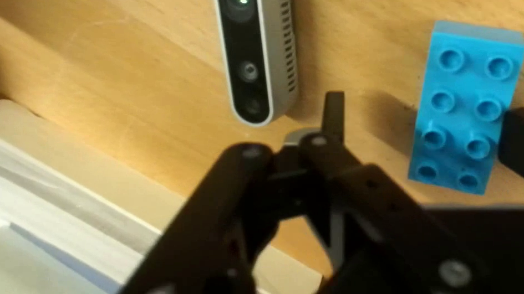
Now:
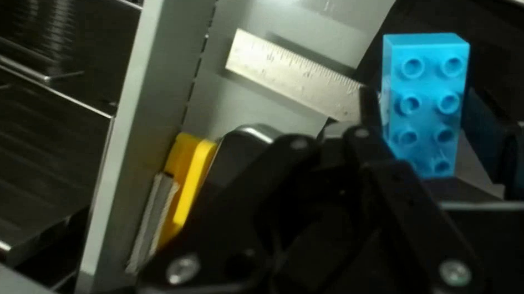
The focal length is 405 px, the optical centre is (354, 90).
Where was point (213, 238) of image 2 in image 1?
on the gripper
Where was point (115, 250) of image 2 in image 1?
out of view
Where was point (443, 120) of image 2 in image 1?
moved
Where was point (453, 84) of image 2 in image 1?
moved
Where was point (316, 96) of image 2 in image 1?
out of view
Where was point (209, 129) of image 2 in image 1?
out of view
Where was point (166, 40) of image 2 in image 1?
out of view
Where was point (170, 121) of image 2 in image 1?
out of view
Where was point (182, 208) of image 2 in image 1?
out of view
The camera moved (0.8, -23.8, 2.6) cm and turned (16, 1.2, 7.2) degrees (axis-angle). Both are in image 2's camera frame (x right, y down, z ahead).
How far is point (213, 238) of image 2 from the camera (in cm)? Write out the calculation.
In image 1: it moves with the camera, so can't triangulate
Depth by eye ≈ 8.6 cm
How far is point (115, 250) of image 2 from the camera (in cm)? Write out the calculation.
In image 1: out of view, so can't triangulate
Depth by eye ≈ 27.3 cm
